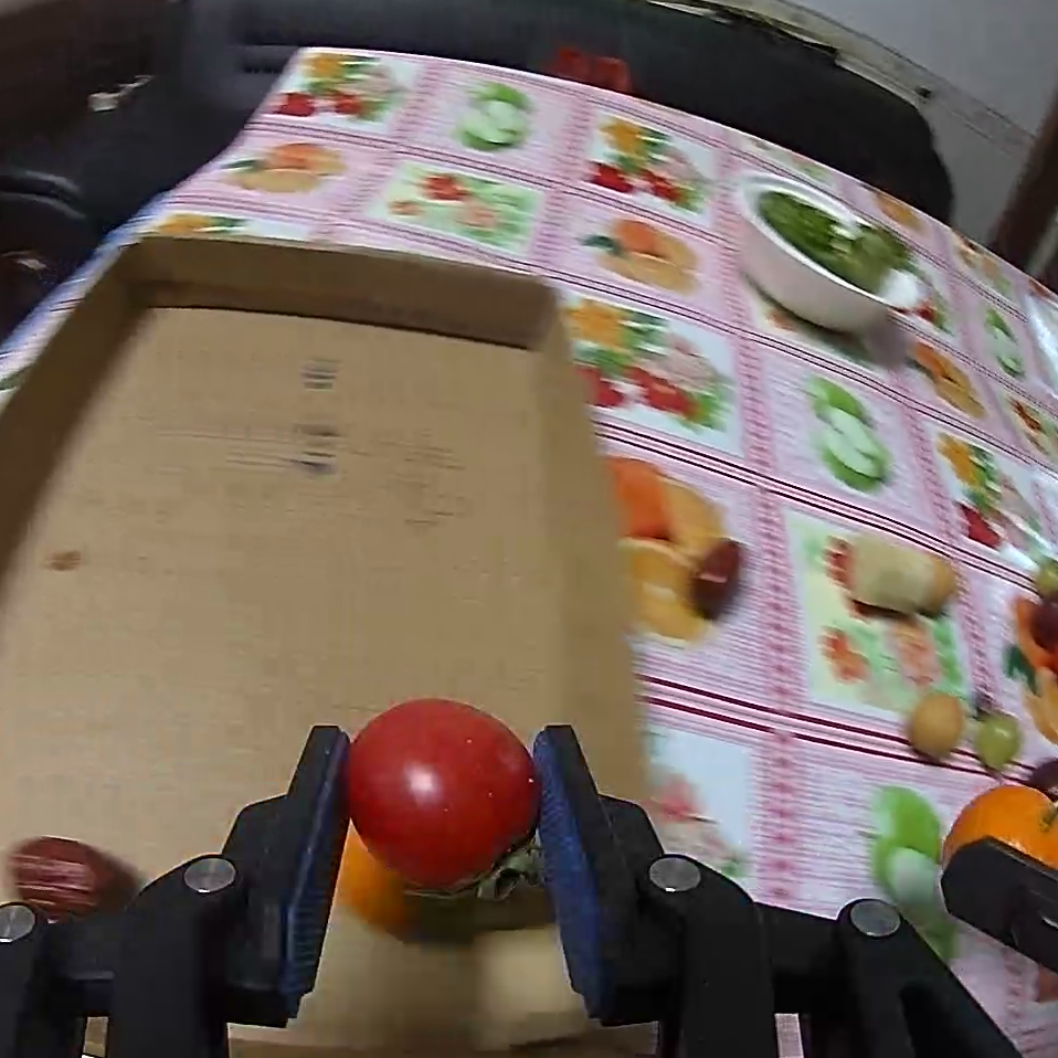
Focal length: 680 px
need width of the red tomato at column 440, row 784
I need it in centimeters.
approx. 3.0 centimeters

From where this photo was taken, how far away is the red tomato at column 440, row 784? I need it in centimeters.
approx. 10.2 centimeters

